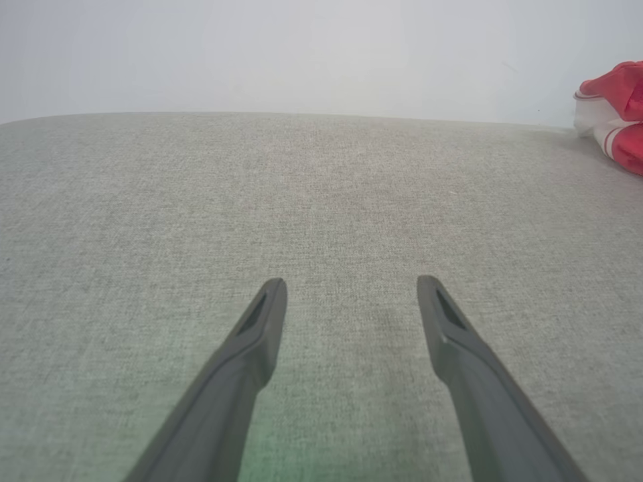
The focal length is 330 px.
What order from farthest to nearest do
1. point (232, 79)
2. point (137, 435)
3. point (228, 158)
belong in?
point (232, 79) → point (228, 158) → point (137, 435)

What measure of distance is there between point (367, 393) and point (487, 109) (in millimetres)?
572

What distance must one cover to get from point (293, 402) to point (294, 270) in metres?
0.060

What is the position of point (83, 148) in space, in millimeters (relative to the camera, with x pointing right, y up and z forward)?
(-184, 72, 268)

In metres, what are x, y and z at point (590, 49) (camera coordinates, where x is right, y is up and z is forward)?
(0.433, 0.310, 0.468)

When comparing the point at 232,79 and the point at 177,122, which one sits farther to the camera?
the point at 232,79

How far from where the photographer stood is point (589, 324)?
0.136 meters

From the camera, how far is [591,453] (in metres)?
0.104

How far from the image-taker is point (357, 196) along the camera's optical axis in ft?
0.667

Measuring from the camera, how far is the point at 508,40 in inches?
18.19

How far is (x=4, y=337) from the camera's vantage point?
14.5cm

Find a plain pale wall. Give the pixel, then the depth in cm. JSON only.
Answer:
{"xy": [264, 53], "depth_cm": 47.5}

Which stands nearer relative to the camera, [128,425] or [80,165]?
[128,425]

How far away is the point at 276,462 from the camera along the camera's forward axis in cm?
10.9

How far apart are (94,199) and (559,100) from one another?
0.678 meters

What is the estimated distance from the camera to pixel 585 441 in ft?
0.349

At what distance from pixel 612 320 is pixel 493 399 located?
0.126 metres

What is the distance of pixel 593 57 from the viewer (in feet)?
1.563
